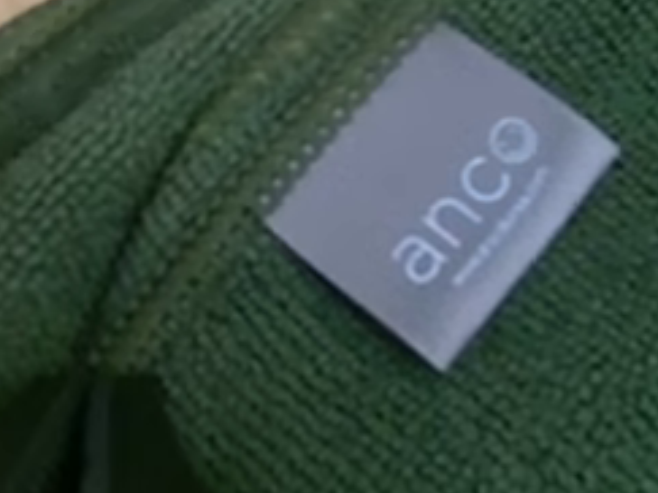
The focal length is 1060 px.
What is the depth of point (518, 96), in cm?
12.7
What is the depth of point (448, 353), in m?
0.12
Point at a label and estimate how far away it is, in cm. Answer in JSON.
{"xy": [442, 193], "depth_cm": 12.2}
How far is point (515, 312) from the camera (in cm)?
12.5
